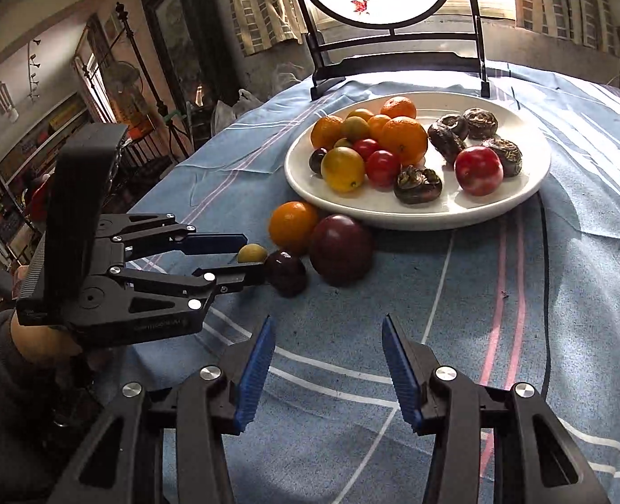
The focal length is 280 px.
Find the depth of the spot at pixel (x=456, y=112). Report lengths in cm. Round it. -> roughly 27 cm
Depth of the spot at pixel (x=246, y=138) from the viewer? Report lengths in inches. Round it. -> roughly 17 in
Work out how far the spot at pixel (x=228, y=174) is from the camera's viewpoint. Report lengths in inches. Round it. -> roughly 14 in
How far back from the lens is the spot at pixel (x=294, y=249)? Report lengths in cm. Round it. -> roughly 20 cm
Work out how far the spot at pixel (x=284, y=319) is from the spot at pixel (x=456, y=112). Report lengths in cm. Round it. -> roughly 31 cm
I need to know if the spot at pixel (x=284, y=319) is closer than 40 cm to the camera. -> yes
